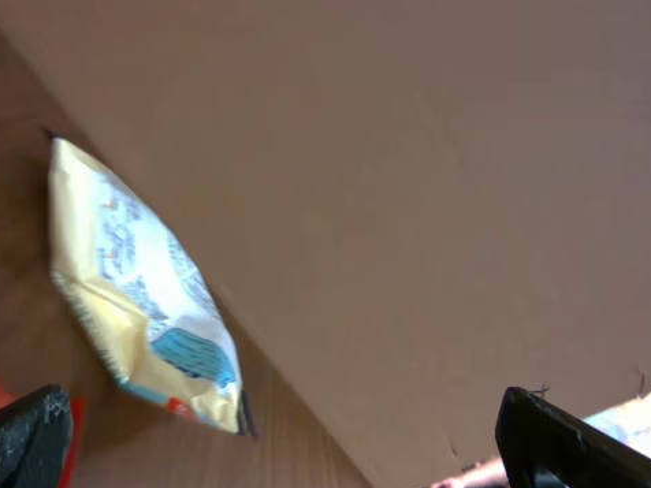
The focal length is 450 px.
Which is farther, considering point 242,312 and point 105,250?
point 242,312

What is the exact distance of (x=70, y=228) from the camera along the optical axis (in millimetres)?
242

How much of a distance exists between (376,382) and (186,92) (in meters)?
0.366

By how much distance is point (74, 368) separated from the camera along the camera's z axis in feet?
0.761

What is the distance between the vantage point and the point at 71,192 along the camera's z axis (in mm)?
244

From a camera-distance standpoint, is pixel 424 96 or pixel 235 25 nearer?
pixel 235 25

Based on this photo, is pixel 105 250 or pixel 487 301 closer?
pixel 105 250

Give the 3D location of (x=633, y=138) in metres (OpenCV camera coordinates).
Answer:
(0.267, -0.092, 0.409)

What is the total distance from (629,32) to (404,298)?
291 millimetres

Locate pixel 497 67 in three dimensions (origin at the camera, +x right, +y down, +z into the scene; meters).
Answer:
(0.139, -0.144, 0.374)

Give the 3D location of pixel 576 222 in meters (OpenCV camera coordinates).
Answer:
(0.236, -0.021, 0.441)

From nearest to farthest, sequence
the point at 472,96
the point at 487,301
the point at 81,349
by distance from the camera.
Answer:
the point at 81,349
the point at 472,96
the point at 487,301

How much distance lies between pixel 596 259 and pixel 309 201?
29.0cm

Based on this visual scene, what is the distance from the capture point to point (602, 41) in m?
0.372

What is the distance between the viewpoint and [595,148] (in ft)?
1.348

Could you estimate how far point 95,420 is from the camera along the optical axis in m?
0.228

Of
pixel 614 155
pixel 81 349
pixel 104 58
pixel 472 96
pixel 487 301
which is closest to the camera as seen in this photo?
pixel 81 349

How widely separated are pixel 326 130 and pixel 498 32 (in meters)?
0.155

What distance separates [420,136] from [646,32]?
187mm

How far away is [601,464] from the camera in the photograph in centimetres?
6.8

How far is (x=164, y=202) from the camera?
402 millimetres

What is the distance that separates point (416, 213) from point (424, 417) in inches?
10.35

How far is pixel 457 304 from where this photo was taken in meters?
0.473
